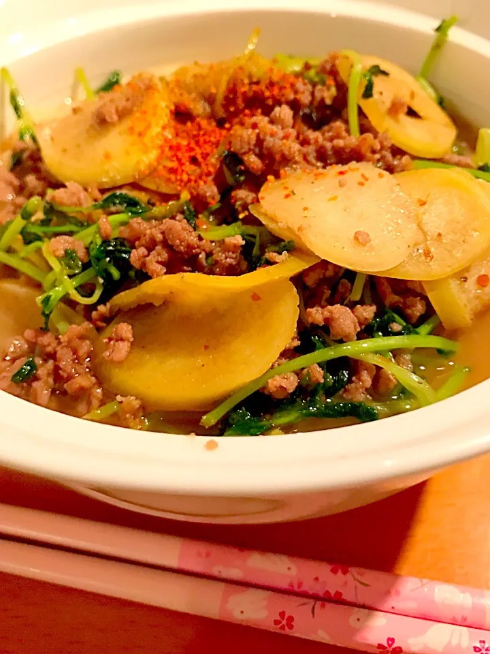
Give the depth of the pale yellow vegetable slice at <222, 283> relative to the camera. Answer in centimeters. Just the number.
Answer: 19.7
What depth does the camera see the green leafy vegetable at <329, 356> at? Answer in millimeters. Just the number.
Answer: 199
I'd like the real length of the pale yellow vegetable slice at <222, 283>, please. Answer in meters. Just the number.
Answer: 0.049
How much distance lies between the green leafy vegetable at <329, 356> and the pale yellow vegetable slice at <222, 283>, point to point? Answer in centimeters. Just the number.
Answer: 3.0
